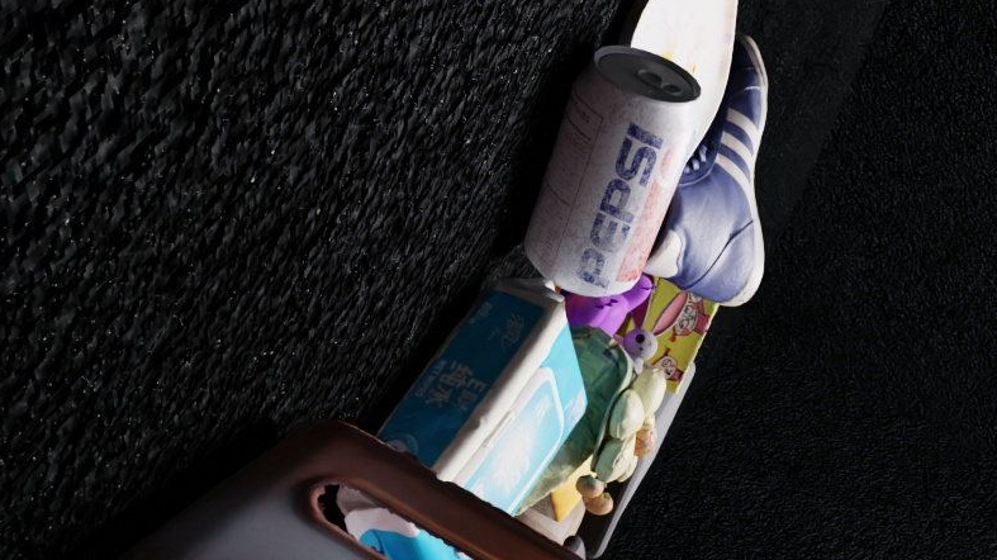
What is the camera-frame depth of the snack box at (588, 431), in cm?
105.7
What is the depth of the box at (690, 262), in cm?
112.2
